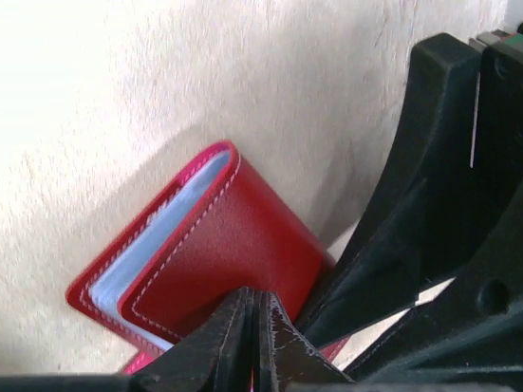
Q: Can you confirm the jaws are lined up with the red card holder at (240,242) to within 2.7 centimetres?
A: yes
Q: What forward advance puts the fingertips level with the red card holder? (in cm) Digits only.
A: 1.5
